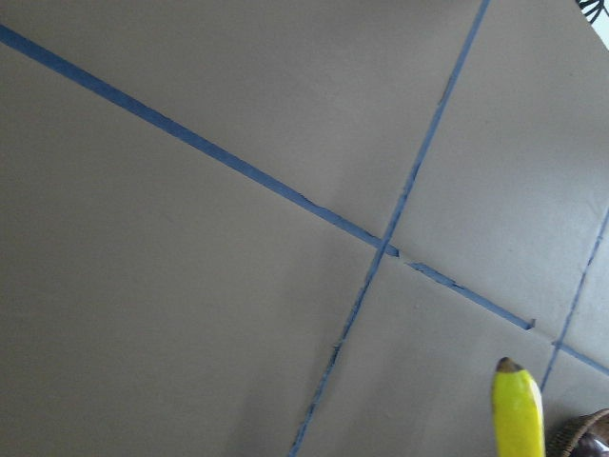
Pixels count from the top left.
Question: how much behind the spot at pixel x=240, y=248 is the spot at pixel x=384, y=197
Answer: Approximately 75mm.

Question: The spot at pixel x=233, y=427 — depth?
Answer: Approximately 393mm.

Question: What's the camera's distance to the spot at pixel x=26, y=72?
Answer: Approximately 284mm.

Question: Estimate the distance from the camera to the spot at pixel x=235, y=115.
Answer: Approximately 358mm.

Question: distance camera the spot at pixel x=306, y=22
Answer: Approximately 380mm.

